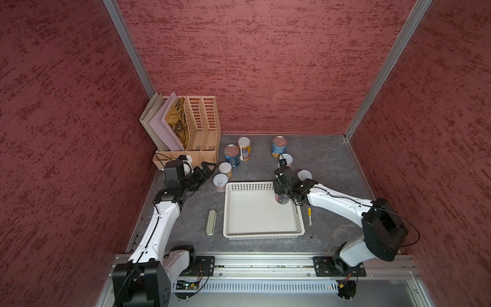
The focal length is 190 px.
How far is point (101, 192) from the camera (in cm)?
69.0
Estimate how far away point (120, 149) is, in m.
0.79
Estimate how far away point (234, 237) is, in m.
0.78
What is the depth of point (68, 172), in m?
0.57
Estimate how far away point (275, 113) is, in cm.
113.5
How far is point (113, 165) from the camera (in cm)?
75.1
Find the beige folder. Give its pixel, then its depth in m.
(157, 101), 0.957 m
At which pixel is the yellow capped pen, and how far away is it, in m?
(310, 209), 0.899 m
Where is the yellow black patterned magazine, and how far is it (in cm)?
(177, 118), 100.4 cm
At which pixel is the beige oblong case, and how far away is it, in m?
(212, 214), 0.857 m
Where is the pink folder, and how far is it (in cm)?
(160, 123), 88.1 cm
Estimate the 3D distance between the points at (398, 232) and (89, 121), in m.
0.99
